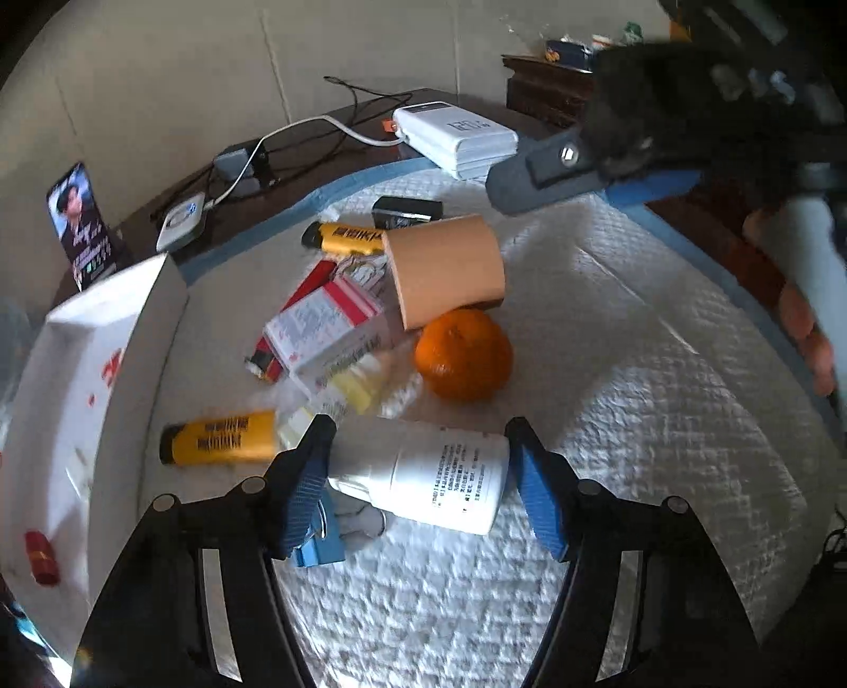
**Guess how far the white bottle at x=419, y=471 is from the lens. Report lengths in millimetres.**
Its depth is about 96 mm.

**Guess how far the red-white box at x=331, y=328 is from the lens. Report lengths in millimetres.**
Its depth is about 135 mm.

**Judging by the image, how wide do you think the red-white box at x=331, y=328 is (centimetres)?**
roughly 4.9 cm

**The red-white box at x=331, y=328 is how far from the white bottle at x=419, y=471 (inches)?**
~2.8 in

